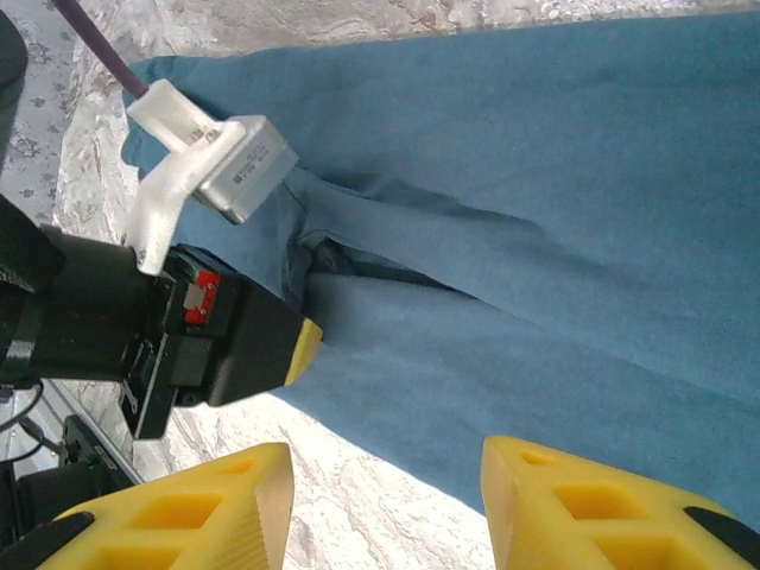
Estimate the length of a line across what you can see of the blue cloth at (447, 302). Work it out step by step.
Real size: about 21.9 cm
Edge pixels: (447, 37), (447, 492)
Size in pixels = 492 - 37 = 455 px
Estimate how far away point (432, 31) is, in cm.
23.1
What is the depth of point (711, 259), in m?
0.159
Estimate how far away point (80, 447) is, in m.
0.481
